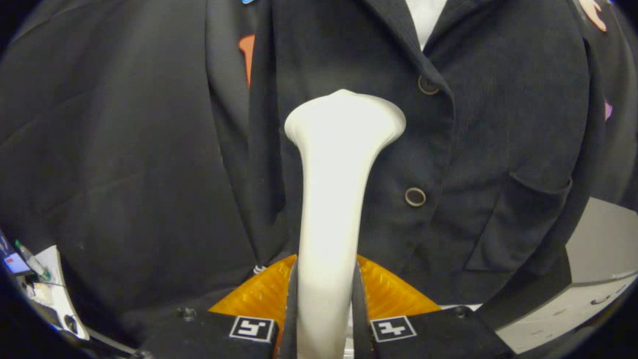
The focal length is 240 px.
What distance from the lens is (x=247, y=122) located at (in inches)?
29.16

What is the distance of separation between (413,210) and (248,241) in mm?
1120

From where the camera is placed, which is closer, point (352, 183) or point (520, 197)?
point (352, 183)

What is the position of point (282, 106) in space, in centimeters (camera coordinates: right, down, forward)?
(-4.2, -9.5, 25.5)

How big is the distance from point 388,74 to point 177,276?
4.018ft

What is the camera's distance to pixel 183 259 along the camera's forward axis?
0.90m

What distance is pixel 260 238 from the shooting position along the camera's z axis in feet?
4.20

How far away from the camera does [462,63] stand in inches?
6.06

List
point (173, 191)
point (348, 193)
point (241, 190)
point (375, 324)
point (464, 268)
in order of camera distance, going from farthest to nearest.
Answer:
point (241, 190), point (173, 191), point (464, 268), point (348, 193), point (375, 324)

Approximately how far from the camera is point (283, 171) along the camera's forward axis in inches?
12.04

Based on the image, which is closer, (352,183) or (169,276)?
(352,183)

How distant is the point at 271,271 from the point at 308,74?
207mm

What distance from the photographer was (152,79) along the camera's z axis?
21.37 inches

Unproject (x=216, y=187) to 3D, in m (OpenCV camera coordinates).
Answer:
(-0.424, 0.045, 0.913)

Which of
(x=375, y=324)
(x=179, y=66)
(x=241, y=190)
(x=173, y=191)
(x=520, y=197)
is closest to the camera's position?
(x=375, y=324)

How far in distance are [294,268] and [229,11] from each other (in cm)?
91.7

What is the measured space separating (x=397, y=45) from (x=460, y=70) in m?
0.06

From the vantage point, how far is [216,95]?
743mm

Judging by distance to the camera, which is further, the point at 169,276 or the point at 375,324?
the point at 169,276

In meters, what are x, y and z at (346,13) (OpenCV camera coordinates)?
(0.024, -0.176, 0.164)

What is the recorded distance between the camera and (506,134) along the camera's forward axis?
0.16 metres

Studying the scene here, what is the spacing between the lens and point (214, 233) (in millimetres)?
995

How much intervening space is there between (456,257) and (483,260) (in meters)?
0.04
